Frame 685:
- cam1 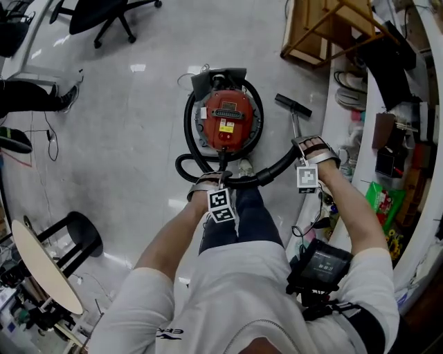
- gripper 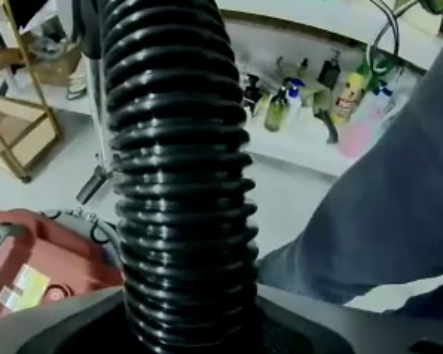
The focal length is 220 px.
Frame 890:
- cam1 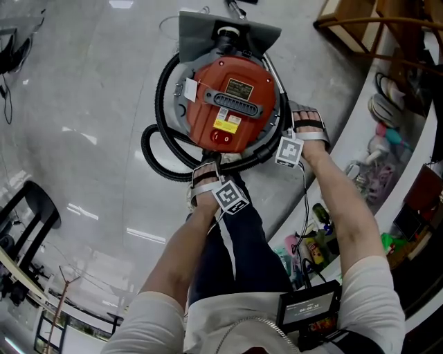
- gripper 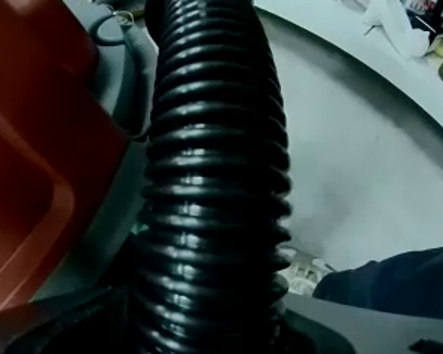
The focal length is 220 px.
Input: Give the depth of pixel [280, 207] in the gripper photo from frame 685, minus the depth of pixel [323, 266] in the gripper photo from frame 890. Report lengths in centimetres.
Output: 46.6 cm
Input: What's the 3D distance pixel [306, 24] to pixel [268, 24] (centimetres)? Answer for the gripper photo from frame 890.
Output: approx. 27.6 cm
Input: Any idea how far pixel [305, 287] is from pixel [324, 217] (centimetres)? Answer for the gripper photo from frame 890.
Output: approx. 18.4 cm
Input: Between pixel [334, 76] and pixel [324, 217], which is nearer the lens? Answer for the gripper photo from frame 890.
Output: pixel [324, 217]
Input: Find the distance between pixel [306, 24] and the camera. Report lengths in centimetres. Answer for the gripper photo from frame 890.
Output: approx. 47.1 cm
